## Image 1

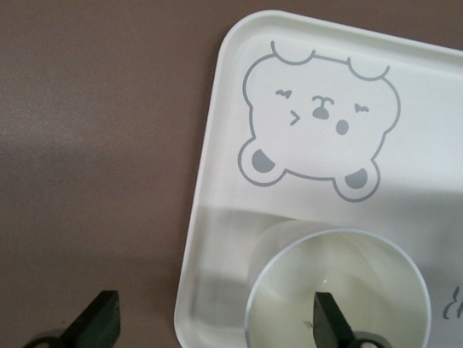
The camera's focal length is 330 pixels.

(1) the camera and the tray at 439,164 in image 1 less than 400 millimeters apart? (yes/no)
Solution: Yes.
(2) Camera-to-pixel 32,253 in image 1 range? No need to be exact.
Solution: I'd estimate 207 millimeters.
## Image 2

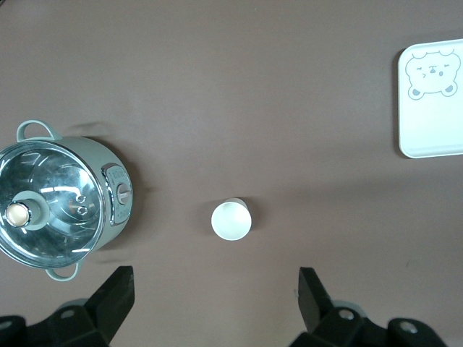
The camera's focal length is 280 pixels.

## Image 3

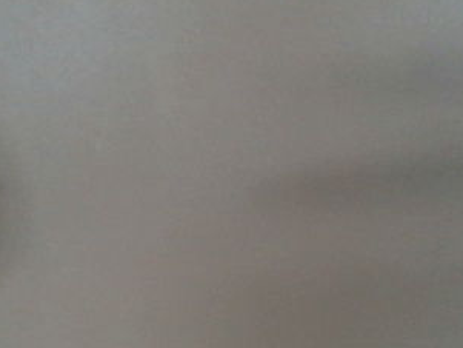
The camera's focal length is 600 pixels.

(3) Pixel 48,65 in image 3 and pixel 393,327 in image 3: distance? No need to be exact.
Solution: Around 426 millimeters.
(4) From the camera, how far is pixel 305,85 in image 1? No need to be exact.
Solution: Pixel 305,85 in image 1 sits about 211 millimeters away.
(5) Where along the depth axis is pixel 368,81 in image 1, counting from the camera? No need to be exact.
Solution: It's 213 millimeters away.
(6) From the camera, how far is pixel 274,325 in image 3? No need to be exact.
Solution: I'd estimate 608 millimeters.
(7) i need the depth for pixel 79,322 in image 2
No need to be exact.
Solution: Its depth is about 100 millimeters.
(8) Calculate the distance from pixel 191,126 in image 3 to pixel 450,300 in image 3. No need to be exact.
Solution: Straight line: 312 millimeters.
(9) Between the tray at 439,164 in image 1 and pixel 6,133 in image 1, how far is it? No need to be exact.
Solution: roughly 278 millimeters
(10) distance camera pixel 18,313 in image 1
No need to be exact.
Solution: Around 207 millimeters.
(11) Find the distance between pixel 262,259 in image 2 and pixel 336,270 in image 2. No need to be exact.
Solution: Approximately 166 millimeters.
